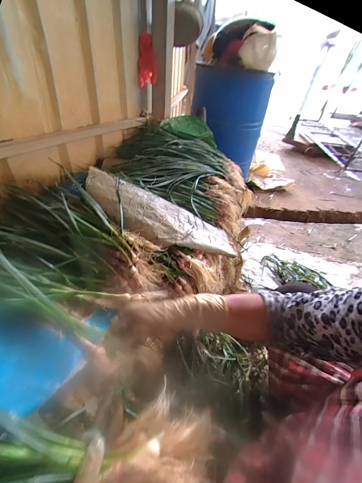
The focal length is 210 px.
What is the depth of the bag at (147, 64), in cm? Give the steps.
Endpoints: (144, 32), (144, 87)
Physical size ≈ 27.8 cm
Size in the image = 87 - 32 = 55 px
Distance from the camera = focal length * physical size / size in the image = 210 * 27.8 / 55 = 106.1 cm
